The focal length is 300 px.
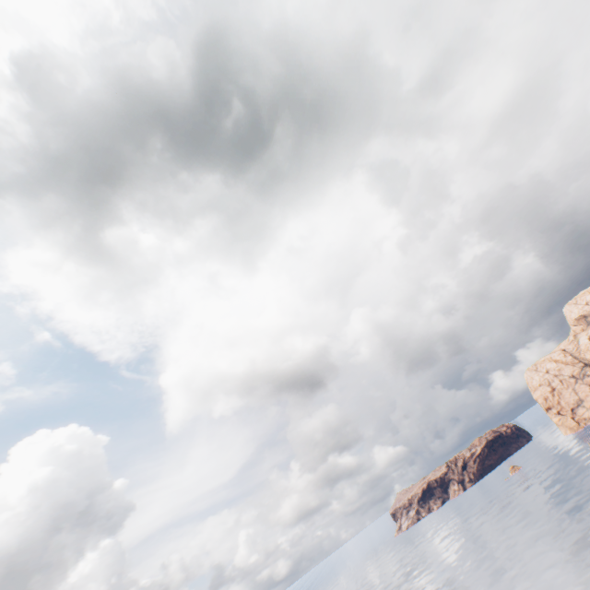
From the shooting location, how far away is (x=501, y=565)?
62.9 m

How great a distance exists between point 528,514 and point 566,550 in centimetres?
3049

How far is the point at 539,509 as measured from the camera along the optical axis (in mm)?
75750

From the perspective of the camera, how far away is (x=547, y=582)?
48.3 metres

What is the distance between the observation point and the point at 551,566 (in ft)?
168

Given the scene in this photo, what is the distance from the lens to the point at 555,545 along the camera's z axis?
2217 inches

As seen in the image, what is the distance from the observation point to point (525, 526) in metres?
72.0

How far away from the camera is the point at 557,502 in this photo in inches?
2852

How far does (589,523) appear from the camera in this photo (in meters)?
55.3

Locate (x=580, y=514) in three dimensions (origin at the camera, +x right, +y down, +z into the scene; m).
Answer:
(58.18, 44.84, 60.16)

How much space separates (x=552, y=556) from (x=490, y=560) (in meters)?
20.4

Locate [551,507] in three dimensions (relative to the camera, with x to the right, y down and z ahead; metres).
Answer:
(62.77, 51.95, 72.12)

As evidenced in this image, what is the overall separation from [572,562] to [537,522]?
2625cm

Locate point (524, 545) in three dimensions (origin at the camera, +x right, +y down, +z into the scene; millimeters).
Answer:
(50040, 54671, 64438)

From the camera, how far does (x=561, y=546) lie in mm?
54625

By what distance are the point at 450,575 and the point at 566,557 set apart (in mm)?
37167
